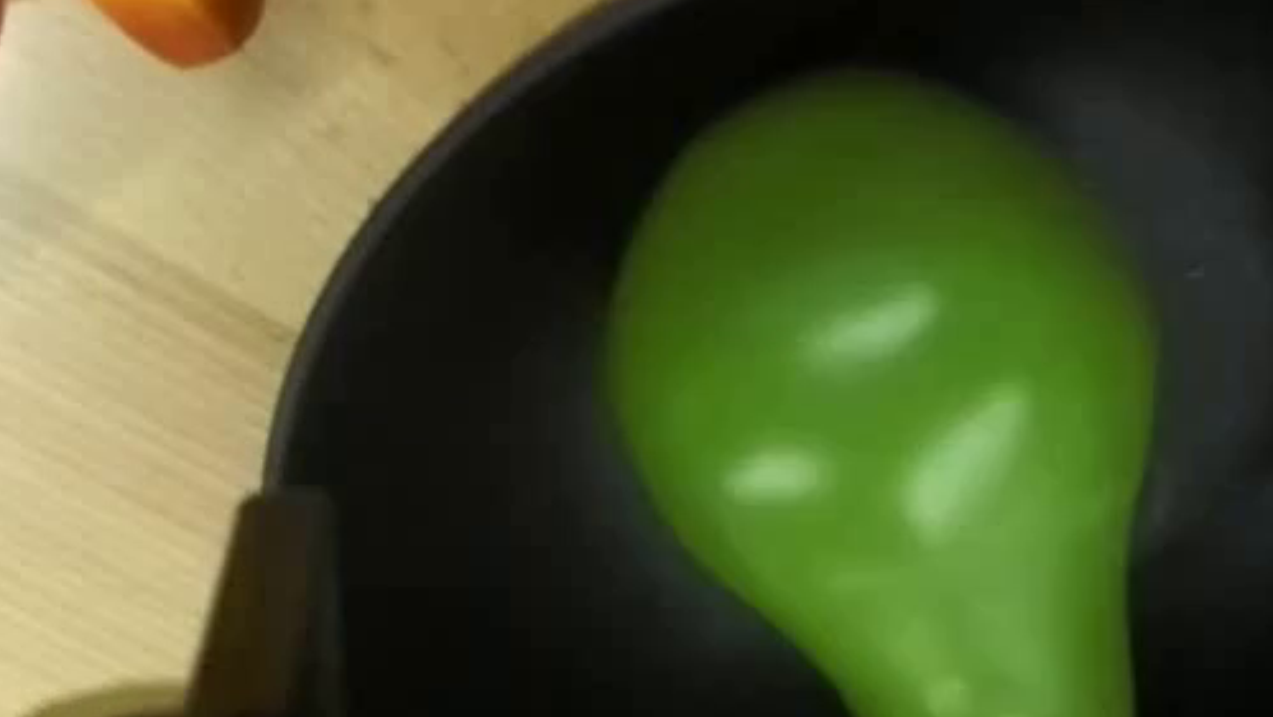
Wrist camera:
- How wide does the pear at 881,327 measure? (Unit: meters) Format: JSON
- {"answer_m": 0.058}
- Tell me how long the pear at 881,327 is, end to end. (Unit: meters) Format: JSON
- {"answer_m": 0.082}
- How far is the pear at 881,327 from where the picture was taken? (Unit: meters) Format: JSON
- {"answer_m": 0.201}
